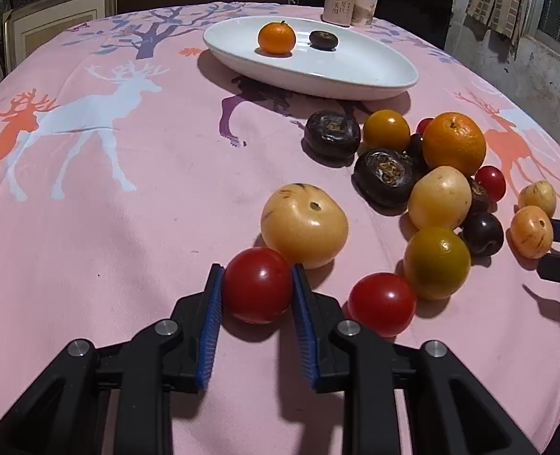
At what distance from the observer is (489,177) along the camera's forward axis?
0.19 meters

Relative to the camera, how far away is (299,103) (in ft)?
0.81

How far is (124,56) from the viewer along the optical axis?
0.30m

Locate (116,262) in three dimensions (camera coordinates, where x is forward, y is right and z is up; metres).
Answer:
(0.124, -0.078, -0.018)

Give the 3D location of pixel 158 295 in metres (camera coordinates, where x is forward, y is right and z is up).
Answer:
(0.118, -0.053, -0.031)

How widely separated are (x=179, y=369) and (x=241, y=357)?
0.05 m

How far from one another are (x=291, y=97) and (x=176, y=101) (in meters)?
0.11

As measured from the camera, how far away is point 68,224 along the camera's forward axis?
0.432ft

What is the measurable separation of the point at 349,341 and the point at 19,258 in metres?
0.16

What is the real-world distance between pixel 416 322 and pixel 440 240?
4.2 centimetres

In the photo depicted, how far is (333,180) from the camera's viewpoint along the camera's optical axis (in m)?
0.19

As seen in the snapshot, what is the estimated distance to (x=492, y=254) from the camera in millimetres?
155

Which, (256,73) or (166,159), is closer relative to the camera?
(166,159)

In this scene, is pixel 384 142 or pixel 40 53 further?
pixel 40 53

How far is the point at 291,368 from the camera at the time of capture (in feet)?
0.36

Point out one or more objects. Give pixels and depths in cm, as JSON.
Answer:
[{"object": "red cherry tomato", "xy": [258, 284], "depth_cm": 10.4}, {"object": "pale yellow fruit", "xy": [305, 225], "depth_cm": 12.4}, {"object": "pink deer tablecloth", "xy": [71, 245], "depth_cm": 12.4}]

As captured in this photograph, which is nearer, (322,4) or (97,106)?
(97,106)

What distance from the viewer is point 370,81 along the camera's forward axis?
29.8 cm
